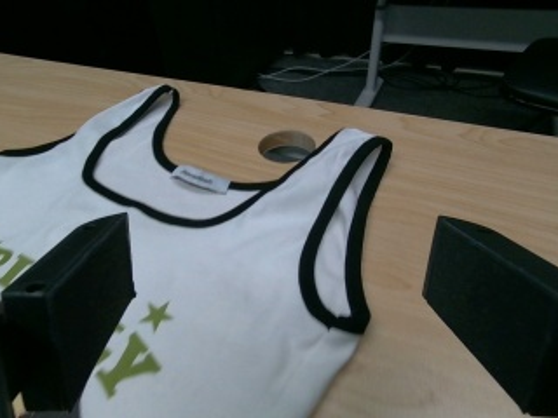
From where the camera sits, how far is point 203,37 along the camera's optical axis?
1487 mm

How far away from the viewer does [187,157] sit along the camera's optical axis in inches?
12.94

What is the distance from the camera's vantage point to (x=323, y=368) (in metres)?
0.19

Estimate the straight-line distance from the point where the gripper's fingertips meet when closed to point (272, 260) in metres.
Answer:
0.13

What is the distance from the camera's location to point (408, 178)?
29.7 centimetres

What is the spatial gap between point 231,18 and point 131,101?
4.587 feet

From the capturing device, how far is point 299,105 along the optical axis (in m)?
0.39

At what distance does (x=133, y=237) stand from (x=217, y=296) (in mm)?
81

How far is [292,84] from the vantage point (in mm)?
1931

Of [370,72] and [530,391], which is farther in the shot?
[370,72]

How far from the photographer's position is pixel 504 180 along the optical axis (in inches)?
11.51

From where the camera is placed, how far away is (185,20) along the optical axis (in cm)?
142.6

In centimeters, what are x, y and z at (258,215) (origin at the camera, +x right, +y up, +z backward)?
(-1.5, -0.4, -27.1)

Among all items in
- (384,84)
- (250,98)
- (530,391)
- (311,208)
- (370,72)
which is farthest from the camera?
(384,84)

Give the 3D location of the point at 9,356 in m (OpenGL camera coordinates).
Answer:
(-0.046, -0.025, -0.061)

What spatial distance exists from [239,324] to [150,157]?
0.609 ft

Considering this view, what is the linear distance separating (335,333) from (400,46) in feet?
6.56

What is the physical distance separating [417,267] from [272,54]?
2064mm

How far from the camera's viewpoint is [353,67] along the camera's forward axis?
2012 millimetres

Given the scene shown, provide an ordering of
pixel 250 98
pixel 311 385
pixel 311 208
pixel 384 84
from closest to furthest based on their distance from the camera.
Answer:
pixel 311 385, pixel 311 208, pixel 250 98, pixel 384 84

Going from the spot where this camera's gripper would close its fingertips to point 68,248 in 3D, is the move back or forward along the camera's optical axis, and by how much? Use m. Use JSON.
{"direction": "back", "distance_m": 0.038}

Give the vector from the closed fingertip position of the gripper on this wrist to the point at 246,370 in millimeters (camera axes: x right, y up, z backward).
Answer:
(-15, -75, -78)

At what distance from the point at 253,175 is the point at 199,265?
3.85 inches

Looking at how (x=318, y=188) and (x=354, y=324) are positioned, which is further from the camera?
(x=318, y=188)

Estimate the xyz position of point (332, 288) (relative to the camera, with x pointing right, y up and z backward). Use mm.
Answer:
(31, -47, -227)

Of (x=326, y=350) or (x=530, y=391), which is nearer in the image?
(x=530, y=391)

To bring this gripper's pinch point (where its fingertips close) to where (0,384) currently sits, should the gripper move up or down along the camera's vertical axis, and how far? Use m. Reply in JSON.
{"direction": "down", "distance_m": 0.017}
